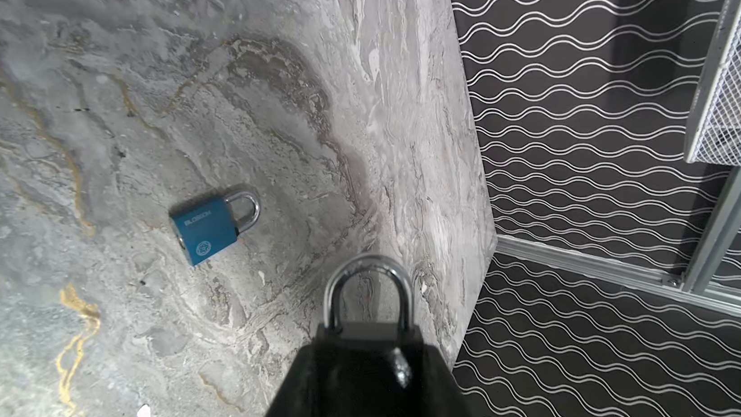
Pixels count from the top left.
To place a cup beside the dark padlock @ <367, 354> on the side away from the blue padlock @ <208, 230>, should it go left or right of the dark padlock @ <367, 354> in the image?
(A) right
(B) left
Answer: (A) right
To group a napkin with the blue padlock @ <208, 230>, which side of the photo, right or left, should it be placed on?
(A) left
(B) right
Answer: (A) left
